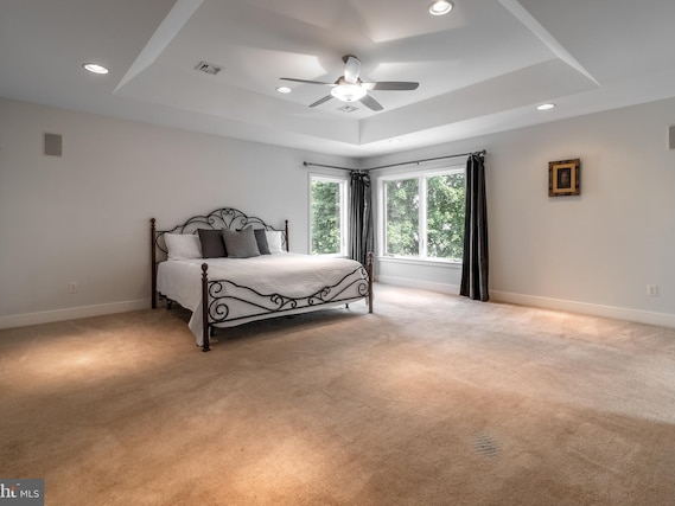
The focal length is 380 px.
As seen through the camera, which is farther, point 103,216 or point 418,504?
point 103,216

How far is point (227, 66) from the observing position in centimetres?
386

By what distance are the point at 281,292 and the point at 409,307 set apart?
1.90 metres

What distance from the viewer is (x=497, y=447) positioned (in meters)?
1.90

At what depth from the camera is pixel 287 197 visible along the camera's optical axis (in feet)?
21.0

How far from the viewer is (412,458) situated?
5.94 feet

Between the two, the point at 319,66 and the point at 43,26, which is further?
the point at 319,66

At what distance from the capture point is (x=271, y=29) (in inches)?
122

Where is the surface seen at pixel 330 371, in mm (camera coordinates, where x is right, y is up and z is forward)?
(-53, -894, 2893)

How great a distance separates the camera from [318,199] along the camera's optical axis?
7.01 m

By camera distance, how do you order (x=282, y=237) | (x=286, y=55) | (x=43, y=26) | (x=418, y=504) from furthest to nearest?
(x=282, y=237) → (x=286, y=55) → (x=43, y=26) → (x=418, y=504)

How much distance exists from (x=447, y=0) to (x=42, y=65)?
3.29 metres

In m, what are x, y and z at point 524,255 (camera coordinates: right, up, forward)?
(2.57, -0.03, 5.23)

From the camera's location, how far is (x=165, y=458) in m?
1.83

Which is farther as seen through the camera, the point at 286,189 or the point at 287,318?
the point at 286,189

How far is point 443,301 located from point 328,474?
13.2 ft

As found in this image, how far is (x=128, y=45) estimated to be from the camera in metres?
2.85

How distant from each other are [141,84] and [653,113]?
17.7 feet

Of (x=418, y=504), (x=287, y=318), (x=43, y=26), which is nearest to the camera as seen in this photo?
(x=418, y=504)

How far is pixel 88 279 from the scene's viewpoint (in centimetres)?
460

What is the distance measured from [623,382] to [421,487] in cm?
194

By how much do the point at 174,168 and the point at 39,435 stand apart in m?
3.85

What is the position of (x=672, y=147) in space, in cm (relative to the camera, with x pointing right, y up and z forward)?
(349, 110, 397)
